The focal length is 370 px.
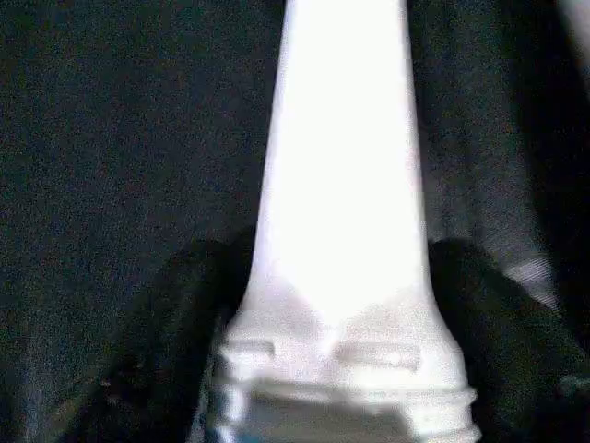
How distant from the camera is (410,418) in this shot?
0.063 metres

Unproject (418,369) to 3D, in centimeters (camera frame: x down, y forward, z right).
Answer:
(2.6, 6.6, 2.2)

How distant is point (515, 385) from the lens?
0.204 ft

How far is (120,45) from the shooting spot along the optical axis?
14.5cm

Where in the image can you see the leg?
[341, 213]

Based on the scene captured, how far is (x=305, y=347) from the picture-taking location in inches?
2.68

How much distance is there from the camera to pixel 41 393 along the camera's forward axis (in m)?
0.108

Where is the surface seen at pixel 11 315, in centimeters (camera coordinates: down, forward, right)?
(2.9, 11.5, -9.1)

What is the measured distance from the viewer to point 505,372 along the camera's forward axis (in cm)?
6.4

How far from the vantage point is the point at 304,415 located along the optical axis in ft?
0.209

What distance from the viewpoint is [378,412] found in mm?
63

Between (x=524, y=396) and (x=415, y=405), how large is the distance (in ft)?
0.059

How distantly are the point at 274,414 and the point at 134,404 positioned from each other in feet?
0.078

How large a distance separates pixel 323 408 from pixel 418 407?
0.055 ft
